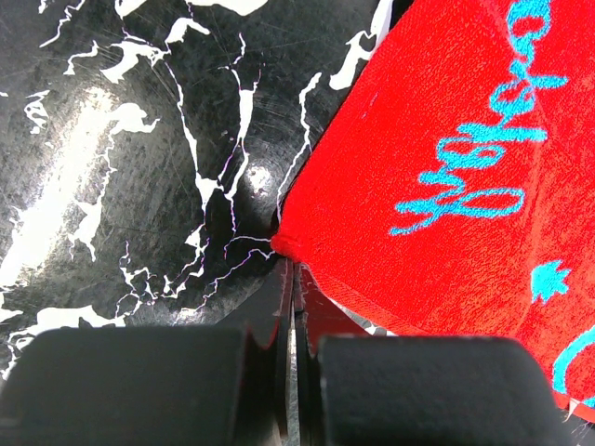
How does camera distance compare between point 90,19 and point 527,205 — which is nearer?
point 90,19

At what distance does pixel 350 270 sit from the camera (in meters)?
0.157

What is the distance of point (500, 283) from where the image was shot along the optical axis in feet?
0.600

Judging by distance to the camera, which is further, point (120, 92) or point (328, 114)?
point (328, 114)

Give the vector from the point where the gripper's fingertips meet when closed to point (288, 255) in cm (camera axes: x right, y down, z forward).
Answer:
(-0.2, -0.7, -0.1)

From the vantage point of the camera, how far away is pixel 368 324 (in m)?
0.085

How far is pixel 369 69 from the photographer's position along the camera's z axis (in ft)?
0.449

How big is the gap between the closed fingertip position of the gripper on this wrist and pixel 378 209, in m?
0.044

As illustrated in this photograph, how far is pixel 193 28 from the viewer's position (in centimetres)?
11.7

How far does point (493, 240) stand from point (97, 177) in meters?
0.171

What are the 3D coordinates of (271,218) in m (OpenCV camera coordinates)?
(-0.011, -0.003, 0.144)

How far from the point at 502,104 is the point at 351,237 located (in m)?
0.085

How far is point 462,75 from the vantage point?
5.66 inches

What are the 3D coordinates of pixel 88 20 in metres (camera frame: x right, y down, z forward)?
(-0.064, -0.062, 0.109)

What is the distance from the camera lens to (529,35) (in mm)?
150

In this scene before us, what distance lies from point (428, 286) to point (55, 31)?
0.171 metres

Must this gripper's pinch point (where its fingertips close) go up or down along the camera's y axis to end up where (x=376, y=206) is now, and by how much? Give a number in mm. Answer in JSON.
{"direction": "up", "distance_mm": 28}

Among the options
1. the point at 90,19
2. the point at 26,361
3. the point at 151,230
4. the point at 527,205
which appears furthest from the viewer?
the point at 527,205

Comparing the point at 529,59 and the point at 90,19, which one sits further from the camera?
the point at 529,59

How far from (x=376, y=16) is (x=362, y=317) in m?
0.110

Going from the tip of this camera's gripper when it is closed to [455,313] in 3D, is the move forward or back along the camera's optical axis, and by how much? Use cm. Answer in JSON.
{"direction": "forward", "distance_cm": 3.0}

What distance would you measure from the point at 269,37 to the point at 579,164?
16.4 cm

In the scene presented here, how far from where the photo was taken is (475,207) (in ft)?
0.537

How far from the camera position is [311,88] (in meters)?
0.134

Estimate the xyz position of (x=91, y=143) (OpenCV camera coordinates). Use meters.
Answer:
(-0.068, -0.027, 0.119)

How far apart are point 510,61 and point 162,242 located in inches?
6.23

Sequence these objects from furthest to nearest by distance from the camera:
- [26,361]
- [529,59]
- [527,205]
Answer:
[527,205]
[529,59]
[26,361]
